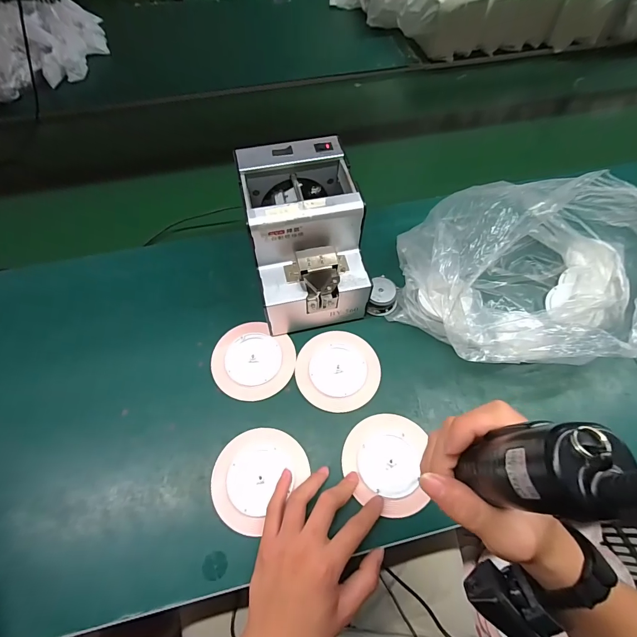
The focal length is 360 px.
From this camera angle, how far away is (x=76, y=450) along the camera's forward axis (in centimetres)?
40.4

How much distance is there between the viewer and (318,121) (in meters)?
0.819

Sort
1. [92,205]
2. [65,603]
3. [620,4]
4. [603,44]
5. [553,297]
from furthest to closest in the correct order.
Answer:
[603,44] > [620,4] > [92,205] > [553,297] > [65,603]

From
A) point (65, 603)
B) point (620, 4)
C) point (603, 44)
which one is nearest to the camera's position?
point (65, 603)

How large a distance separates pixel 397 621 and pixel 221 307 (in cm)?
47.5

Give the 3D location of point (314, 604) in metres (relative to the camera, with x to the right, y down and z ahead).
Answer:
(-0.003, 0.237, 0.294)

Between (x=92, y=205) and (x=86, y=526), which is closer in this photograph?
(x=86, y=526)

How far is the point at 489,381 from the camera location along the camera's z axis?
1.438ft

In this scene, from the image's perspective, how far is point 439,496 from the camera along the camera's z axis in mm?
215

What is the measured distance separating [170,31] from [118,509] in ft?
5.009

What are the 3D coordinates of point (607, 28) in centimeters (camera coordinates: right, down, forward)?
(63.4, -63.7, 78.1)

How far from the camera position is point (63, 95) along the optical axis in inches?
30.10

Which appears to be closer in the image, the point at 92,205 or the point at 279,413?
the point at 279,413

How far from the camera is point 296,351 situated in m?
0.447

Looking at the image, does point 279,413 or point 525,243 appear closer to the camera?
point 279,413

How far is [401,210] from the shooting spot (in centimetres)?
54.8

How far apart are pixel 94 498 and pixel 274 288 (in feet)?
0.959

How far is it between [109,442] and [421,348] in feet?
1.256

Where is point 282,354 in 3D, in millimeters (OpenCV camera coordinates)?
(-45, 46, 445)

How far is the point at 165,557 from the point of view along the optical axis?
349mm

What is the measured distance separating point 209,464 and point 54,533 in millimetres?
164

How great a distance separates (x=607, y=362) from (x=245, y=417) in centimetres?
44.9

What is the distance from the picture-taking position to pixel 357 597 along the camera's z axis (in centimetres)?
31.8
